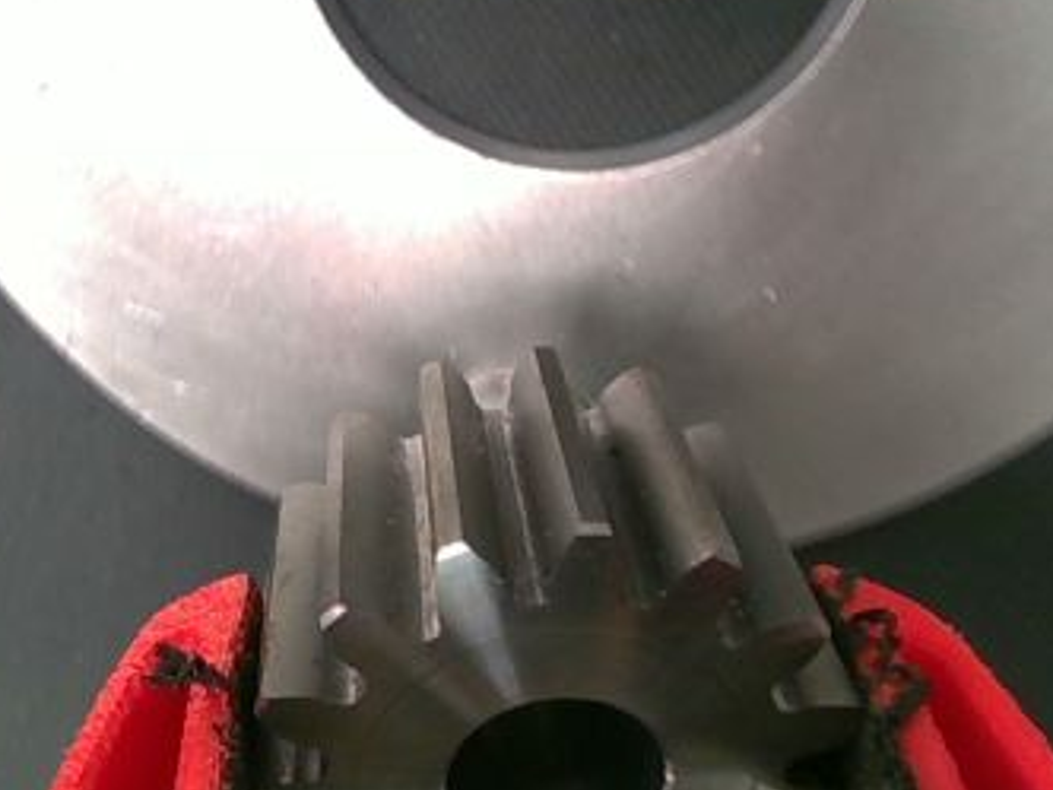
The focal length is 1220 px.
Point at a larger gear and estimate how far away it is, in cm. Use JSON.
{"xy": [556, 680], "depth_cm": 7.9}
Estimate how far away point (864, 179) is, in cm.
11.7
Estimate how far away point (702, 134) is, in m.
0.12
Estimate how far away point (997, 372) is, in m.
0.12
